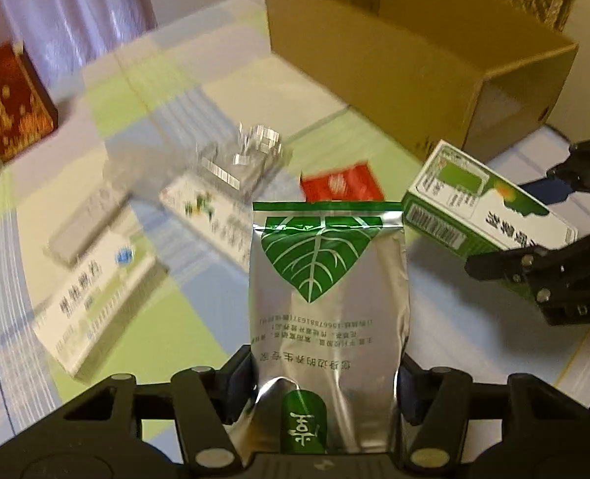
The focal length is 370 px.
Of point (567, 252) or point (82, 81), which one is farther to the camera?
point (82, 81)

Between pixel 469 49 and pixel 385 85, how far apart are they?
0.702 feet

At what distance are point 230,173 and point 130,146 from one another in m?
0.12

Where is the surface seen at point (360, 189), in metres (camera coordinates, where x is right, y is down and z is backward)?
(0.056, -0.044, -0.315)

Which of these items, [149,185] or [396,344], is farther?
[149,185]

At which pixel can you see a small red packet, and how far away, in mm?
(343, 184), 317 mm

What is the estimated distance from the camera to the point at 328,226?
0.16 metres

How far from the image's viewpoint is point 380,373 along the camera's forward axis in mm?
125

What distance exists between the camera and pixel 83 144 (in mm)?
411

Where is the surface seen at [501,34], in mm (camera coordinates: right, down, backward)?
(253, -267, -361)

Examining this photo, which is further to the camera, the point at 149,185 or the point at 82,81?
the point at 82,81

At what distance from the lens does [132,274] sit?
0.901ft

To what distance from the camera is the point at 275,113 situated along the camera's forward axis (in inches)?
15.95

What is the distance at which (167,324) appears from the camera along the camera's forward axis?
27.4cm

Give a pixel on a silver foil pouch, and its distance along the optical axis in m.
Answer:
[328,305], 0.142 m

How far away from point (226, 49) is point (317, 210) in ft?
1.49

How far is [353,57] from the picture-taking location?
1.117 feet

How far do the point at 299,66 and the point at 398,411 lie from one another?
1.426 ft

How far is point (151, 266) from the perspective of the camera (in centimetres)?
28.2
